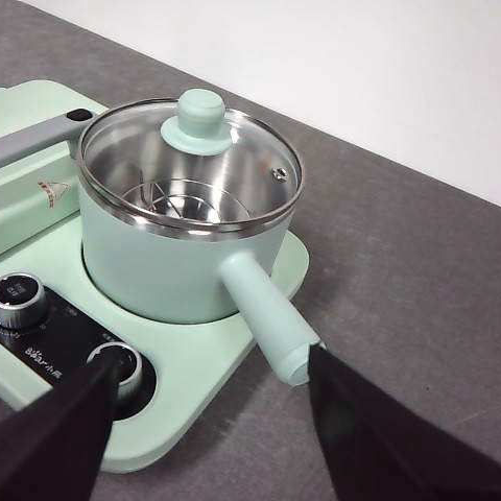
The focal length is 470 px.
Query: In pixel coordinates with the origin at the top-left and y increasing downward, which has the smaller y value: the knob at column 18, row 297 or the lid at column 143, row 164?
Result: The lid.
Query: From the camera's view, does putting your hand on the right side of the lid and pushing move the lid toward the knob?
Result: Yes.
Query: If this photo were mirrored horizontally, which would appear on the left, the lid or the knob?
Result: The lid.
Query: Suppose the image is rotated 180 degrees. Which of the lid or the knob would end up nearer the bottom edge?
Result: The lid.
